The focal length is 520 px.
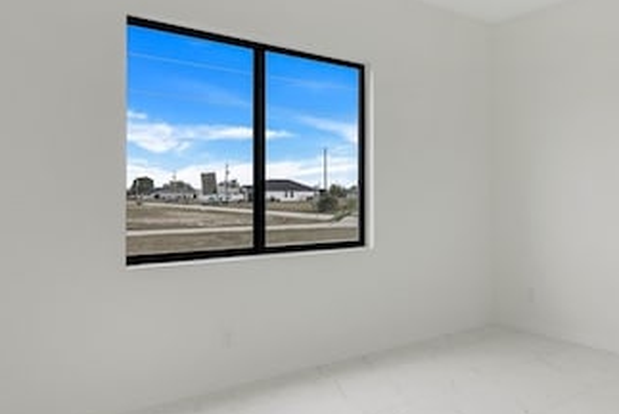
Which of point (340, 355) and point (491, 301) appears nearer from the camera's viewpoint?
point (340, 355)

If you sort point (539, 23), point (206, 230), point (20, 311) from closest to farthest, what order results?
point (20, 311), point (206, 230), point (539, 23)

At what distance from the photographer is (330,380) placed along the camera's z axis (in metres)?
3.26

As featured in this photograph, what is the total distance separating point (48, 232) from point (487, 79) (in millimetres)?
3463

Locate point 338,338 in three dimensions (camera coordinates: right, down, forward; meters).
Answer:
(0.23, 0.90, 3.60)

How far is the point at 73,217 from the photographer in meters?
2.80

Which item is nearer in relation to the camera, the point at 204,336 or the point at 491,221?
the point at 204,336

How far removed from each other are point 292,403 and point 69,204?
1.55 meters

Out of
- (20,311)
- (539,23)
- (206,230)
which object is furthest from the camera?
(539,23)

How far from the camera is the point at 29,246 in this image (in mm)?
2707

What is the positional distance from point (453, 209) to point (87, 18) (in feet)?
9.26

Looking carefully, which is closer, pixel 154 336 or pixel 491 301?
pixel 154 336

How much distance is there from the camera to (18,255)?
268 cm

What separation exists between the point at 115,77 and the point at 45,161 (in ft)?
1.78

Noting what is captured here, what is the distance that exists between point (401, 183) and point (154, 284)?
184 centimetres

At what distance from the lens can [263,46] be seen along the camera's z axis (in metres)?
3.42

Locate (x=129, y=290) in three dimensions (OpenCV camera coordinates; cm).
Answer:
(-91, 43, 295)

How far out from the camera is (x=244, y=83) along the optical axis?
3.44 meters

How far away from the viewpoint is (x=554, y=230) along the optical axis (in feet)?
12.7

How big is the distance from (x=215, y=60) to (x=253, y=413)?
2.09 meters

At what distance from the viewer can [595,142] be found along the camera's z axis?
3.56 m

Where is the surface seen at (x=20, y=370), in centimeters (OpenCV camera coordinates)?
(-131, 76, 270)

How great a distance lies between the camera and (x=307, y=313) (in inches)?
137
